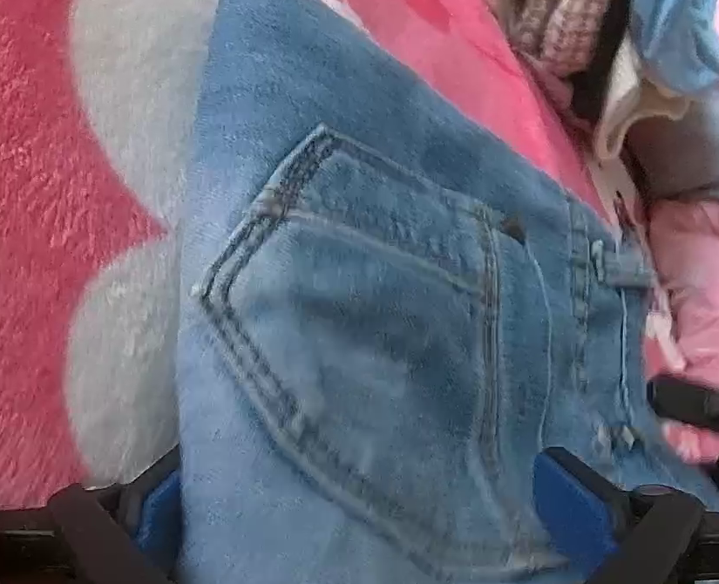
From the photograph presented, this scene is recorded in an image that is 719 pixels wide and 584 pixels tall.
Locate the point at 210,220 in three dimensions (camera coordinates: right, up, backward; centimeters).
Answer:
(-3.1, 1.5, -13.3)

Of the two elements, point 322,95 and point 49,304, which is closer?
point 49,304

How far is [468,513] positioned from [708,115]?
0.62 m

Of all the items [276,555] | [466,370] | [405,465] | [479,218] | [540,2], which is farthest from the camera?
[540,2]

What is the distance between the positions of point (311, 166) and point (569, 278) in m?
0.13

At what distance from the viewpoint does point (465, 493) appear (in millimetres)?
152

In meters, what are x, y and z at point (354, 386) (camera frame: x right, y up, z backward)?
(-0.001, -0.020, -0.135)

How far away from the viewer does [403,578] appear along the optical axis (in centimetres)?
12.8

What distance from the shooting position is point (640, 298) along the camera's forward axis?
0.27m

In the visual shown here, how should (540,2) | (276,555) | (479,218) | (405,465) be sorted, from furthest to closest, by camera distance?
1. (540,2)
2. (479,218)
3. (405,465)
4. (276,555)

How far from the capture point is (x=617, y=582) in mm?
70

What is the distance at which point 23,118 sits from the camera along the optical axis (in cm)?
12.1

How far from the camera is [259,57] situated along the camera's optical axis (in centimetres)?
15.5

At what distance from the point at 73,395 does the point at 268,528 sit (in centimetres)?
4.5

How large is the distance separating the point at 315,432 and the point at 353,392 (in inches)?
0.55

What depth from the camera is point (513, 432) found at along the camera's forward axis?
7.06 inches

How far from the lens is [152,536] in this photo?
3.70 inches

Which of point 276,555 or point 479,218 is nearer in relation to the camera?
point 276,555

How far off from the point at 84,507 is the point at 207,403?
0.04 metres

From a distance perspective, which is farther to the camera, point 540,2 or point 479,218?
point 540,2

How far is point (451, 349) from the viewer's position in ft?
0.54

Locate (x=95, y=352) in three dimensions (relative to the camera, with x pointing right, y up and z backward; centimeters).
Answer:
(-5.3, -1.2, -12.3)

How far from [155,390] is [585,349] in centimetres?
16.6
